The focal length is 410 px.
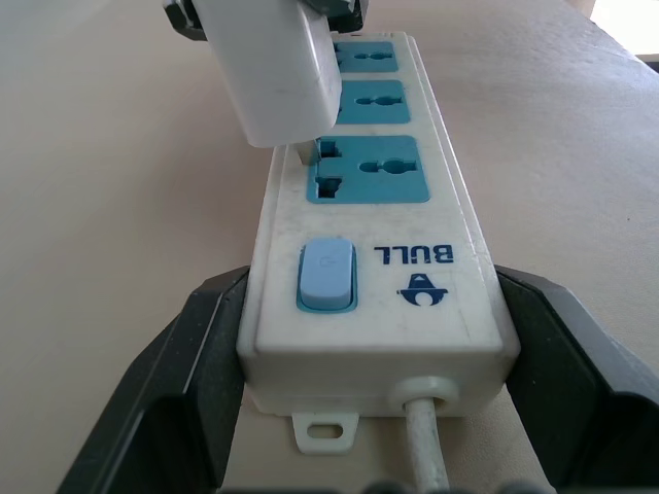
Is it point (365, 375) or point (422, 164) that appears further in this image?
point (422, 164)

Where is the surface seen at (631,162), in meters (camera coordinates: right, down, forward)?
(0.127, -0.037, 0.168)

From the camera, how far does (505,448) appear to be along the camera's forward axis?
94 mm

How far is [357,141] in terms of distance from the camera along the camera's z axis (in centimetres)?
12.9

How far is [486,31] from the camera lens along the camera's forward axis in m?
0.268

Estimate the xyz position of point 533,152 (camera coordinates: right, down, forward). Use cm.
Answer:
(8.9, -4.2, 17.5)

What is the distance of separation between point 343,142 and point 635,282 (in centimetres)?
10.3

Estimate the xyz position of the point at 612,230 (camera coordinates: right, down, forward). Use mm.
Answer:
(101, -7, 142)

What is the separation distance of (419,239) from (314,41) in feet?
0.165

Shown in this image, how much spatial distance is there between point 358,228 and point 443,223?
21 mm

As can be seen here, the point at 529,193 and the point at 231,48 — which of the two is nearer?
the point at 231,48

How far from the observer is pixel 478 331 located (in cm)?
8.0

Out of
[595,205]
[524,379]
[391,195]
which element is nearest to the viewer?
[524,379]

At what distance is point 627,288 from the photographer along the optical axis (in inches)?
4.90

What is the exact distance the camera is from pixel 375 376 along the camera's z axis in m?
0.084

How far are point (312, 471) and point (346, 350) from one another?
37 millimetres

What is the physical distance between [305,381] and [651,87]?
241 millimetres

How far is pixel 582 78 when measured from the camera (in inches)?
8.65

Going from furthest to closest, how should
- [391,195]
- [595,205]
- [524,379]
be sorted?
[595,205]
[391,195]
[524,379]

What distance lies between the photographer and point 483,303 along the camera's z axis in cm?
8.5

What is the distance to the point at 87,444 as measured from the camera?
56mm

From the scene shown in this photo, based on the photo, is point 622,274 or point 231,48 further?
point 622,274
